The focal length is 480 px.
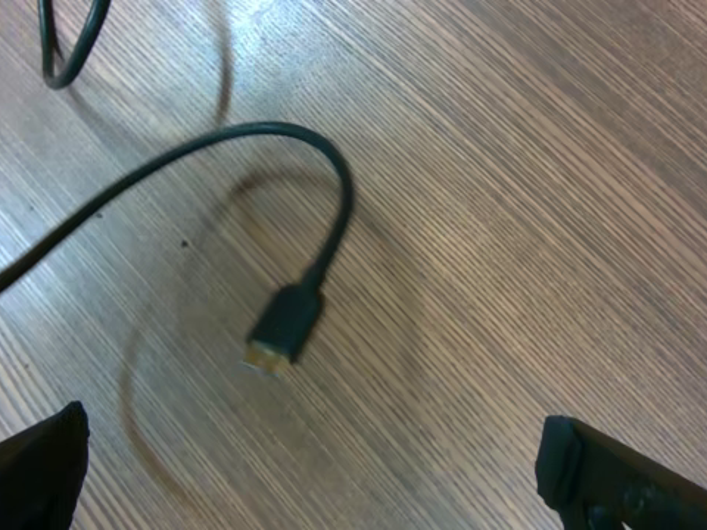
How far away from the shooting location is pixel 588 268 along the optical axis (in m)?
0.21

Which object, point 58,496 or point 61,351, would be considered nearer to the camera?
point 58,496

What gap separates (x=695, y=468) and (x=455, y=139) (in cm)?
16.8

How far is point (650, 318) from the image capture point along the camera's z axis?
8.09 inches

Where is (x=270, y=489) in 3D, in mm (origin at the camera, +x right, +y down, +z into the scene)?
(-39, 104, 219)

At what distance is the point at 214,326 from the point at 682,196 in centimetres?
21.2

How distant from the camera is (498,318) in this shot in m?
0.21

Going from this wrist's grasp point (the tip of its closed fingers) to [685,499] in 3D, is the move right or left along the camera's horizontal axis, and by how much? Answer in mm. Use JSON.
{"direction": "right", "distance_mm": 50}

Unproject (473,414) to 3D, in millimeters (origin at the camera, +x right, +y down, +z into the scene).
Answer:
(52, 65, 211)

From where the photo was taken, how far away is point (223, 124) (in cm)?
22.8

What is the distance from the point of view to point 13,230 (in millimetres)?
239

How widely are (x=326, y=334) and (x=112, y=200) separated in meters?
0.13

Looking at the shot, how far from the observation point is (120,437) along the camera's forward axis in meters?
0.23

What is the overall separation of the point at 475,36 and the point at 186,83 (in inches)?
5.46

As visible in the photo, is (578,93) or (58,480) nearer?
(58,480)

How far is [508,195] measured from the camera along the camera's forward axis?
0.21 meters

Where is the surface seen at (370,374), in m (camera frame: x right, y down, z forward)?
(0.007, 0.049, 0.216)

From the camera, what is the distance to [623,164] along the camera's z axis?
20.9cm

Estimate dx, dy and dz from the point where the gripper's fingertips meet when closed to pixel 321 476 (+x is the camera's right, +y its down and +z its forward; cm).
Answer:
(-0.8, 6.2, 12.2)

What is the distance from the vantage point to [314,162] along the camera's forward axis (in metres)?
0.22

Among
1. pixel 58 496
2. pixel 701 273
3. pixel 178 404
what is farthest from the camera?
pixel 178 404

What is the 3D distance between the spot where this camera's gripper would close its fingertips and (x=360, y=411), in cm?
12.6

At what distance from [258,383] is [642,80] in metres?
0.21

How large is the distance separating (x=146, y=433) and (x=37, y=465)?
0.17 m

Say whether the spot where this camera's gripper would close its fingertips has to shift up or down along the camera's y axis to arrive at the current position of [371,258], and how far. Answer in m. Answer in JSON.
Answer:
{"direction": "up", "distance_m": 0.038}

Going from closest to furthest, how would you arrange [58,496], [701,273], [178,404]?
[58,496], [701,273], [178,404]

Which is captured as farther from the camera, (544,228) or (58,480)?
(544,228)
